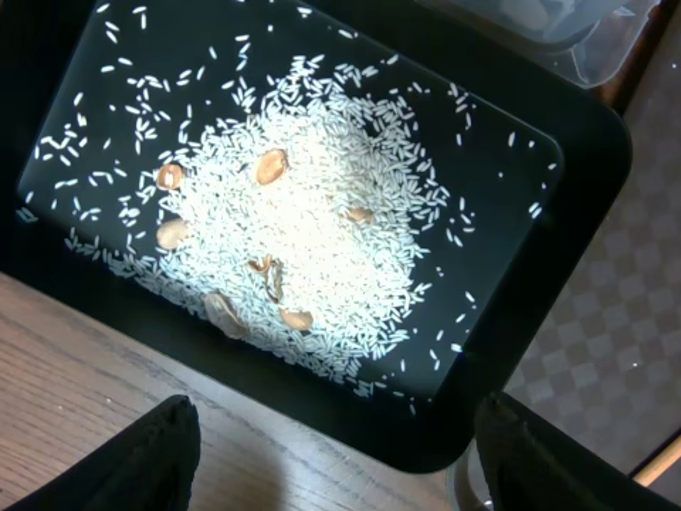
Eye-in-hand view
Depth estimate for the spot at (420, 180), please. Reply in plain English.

I'd estimate 23.9 centimeters.

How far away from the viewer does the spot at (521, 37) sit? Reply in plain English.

It's about 22.5 centimeters away.

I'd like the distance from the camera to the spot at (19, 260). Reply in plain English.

21.6 centimeters or so.

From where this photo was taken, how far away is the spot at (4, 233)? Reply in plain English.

Approximately 23.2 centimeters.

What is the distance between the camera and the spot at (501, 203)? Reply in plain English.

Close to 24.1 centimeters.

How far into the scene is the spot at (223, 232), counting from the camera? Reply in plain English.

That's 24.1 centimeters.

